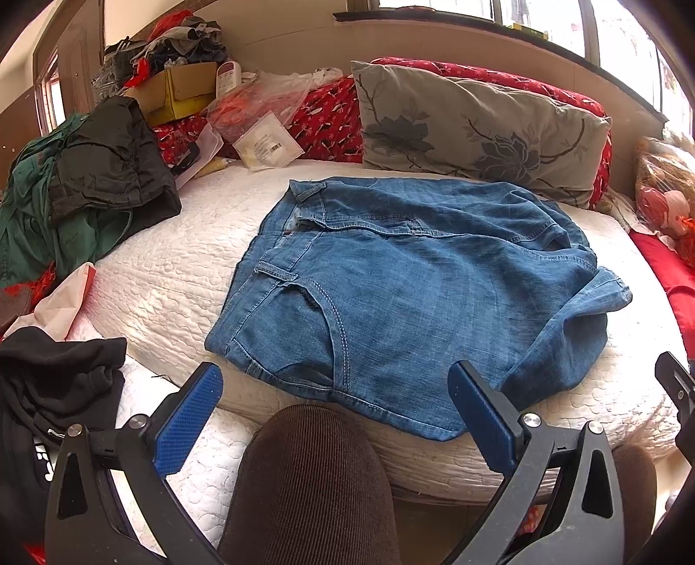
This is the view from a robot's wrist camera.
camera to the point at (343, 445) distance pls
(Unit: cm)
That's 18.4 cm.

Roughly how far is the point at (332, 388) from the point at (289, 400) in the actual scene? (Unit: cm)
About 5.0 cm apart.

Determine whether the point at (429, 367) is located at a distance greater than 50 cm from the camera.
no

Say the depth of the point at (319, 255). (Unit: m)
It's about 0.308 m away.

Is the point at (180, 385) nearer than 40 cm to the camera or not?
yes

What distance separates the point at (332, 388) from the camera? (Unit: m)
Depth: 0.231 m.

